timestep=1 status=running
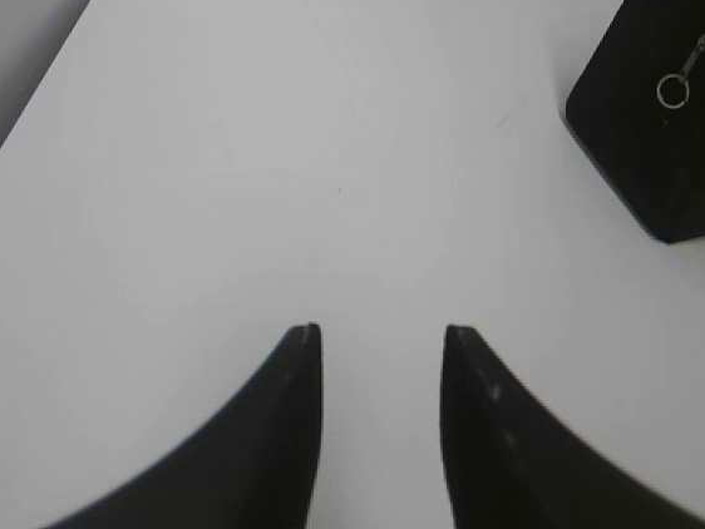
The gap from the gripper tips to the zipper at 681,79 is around 35 cm.
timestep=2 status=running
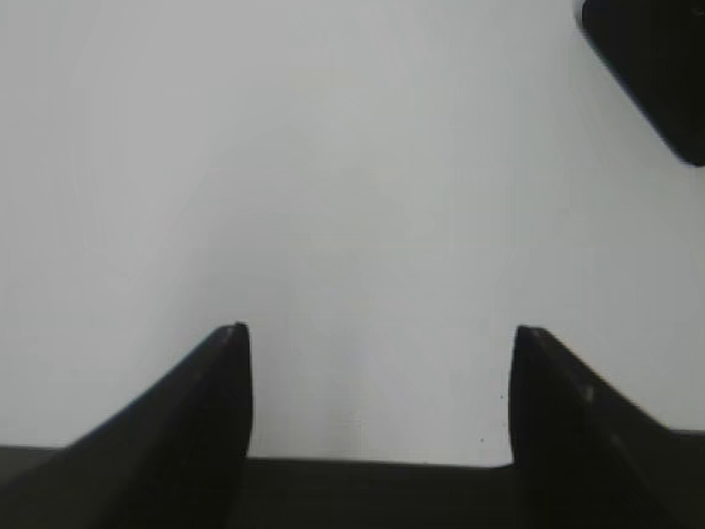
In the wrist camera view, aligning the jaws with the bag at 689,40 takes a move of 19 cm right and 3 cm up.
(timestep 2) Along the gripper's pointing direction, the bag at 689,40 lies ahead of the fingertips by 30 cm.
